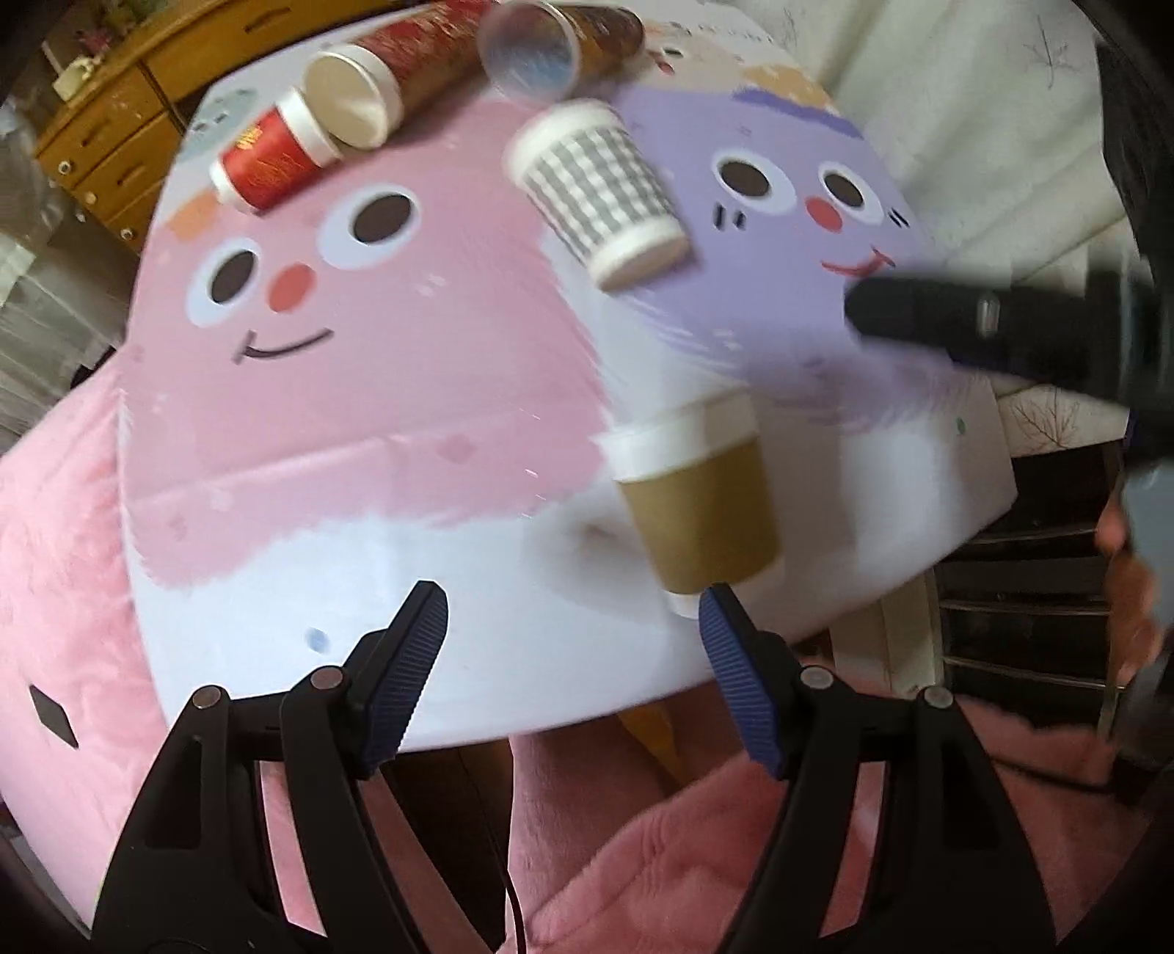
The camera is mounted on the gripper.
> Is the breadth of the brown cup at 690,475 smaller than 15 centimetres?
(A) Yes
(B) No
(A)
